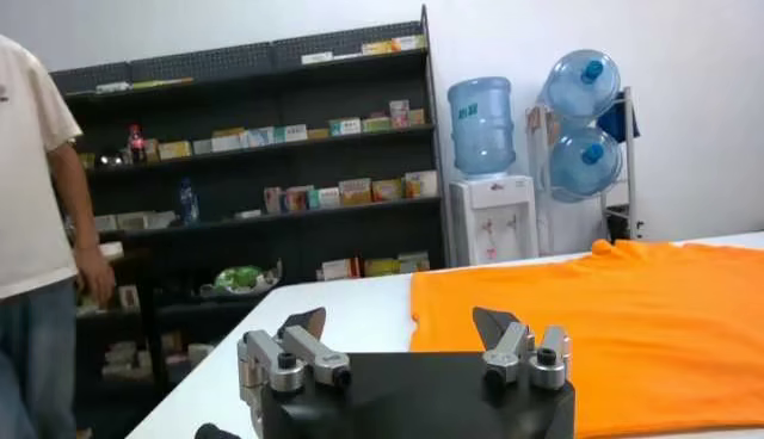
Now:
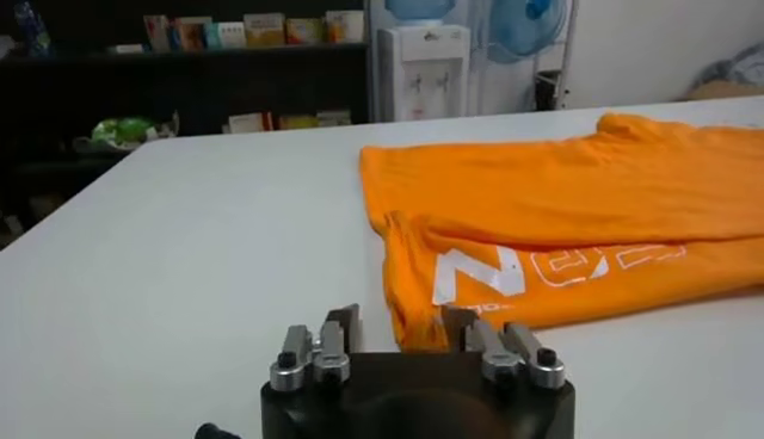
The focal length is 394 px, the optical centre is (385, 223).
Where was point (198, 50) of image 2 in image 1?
[302, 211]
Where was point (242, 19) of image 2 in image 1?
[338, 185]
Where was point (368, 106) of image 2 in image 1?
[444, 248]
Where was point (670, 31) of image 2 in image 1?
[741, 159]
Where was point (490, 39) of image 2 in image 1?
[552, 184]
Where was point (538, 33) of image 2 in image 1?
[598, 176]
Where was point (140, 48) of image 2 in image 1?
[259, 212]
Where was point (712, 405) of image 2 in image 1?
out of view
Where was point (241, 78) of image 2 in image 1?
[335, 230]
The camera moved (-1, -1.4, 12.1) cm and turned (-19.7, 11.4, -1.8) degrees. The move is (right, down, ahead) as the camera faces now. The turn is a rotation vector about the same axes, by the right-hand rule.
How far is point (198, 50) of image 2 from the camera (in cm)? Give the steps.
In image 1: (302, 211)
Lens distortion: small
With the camera's turn undone = (302, 211) rotated by (19.7, -11.4, 1.8) degrees = (207, 57)
Parallax in x = 207 − 198 = 9 px, too small to triangulate
Estimated depth ≈ 148.9 cm
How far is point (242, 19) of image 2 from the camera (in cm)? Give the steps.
In image 1: (338, 185)
Lens distortion: small
With the camera's turn undone = (338, 185) rotated by (19.7, -11.4, 1.8) degrees = (249, 28)
Parallax in y = 28 − 19 = 9 px, too small to triangulate
Estimated depth ≈ 157.6 cm
